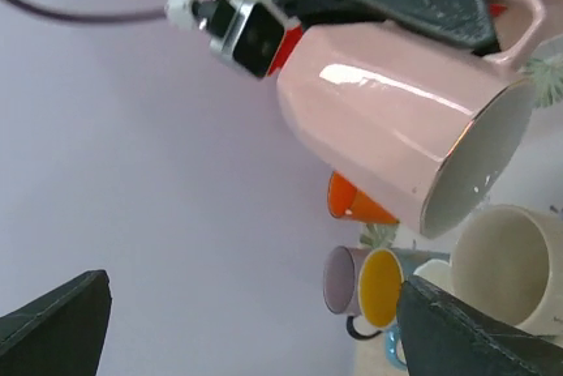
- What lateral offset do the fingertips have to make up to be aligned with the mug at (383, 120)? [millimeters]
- It comes to 60 millimeters to the right.
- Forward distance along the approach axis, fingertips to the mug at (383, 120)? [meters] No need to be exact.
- Close to 0.10 meters.
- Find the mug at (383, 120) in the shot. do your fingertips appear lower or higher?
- In the shot, the fingertips appear lower than the mug at (383, 120).
